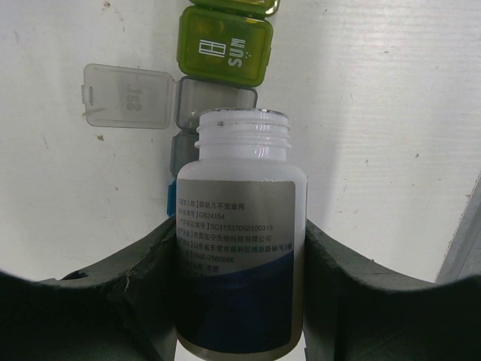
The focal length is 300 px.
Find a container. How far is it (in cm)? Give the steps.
Position in the image: (224, 47)
Edges: (179, 38), (269, 56)
Apparent size = sqrt((269 - 179)**2 + (56 - 38)**2) = 92 px
Actual size ~ 4.1 cm
Distance from the camera = focal length * actual size / apparent size = 300 * 4.1 / 92 = 13.4 cm
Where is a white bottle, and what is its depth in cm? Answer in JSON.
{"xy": [240, 165], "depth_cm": 9.7}
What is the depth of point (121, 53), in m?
0.16
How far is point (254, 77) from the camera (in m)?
0.14
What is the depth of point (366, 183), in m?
0.18
